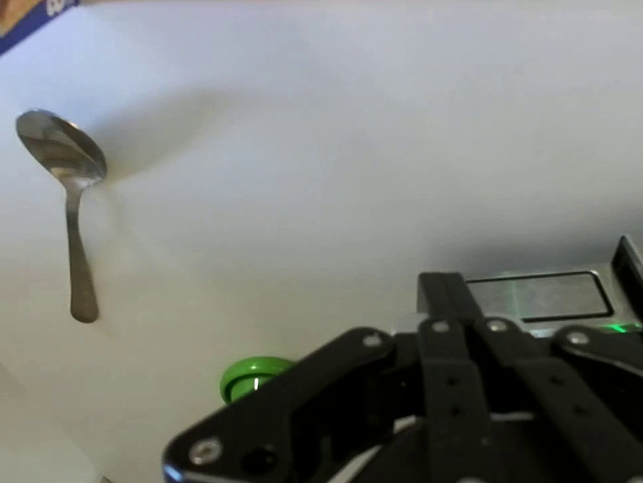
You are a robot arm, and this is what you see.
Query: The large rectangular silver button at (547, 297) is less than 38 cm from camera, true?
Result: yes
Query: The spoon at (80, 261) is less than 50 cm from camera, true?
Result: yes
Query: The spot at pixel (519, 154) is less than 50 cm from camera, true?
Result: yes
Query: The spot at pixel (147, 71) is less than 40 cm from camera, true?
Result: yes
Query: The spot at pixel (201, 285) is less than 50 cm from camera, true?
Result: yes
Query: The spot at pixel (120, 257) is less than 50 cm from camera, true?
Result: yes
